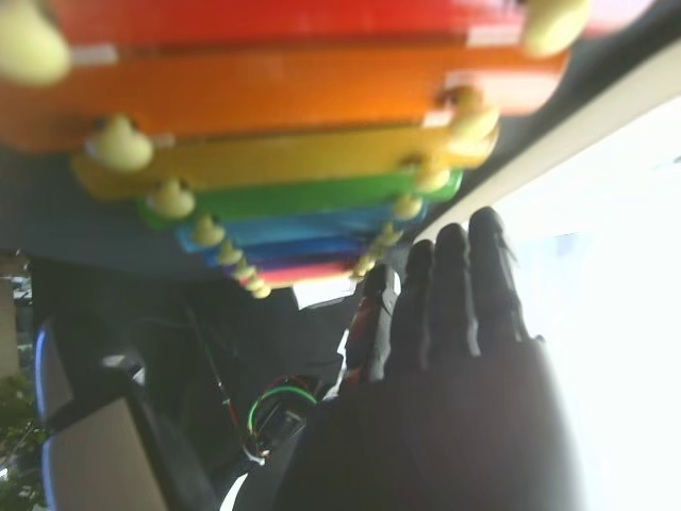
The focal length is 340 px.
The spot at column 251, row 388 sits 21 in from the camera.
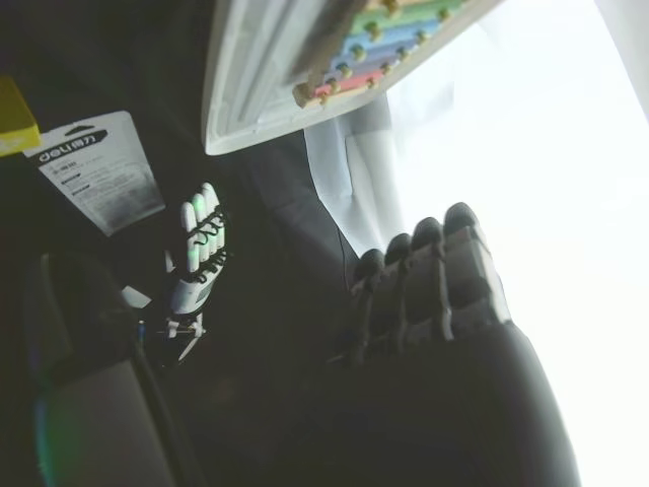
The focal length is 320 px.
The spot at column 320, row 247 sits 30 in from the camera.
